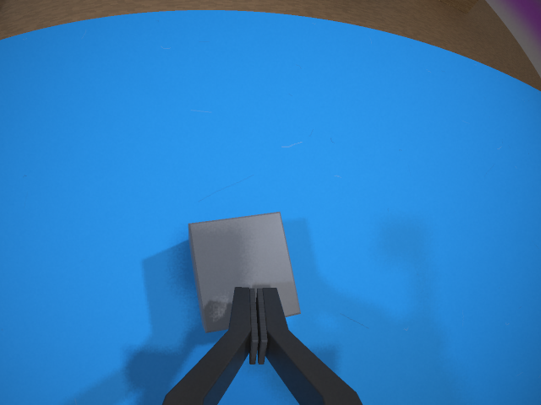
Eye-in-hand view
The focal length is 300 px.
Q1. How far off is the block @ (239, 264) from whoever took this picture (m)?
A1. About 0.144 metres from the camera.

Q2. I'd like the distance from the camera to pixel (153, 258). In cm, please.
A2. Approximately 17.3 centimetres.

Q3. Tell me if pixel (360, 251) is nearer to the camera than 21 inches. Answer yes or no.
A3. yes

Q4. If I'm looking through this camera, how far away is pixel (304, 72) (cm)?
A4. It's 25.5 centimetres away.

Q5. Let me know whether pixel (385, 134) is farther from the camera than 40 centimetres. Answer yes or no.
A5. no

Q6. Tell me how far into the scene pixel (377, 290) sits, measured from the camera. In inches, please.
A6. 8.1 inches.

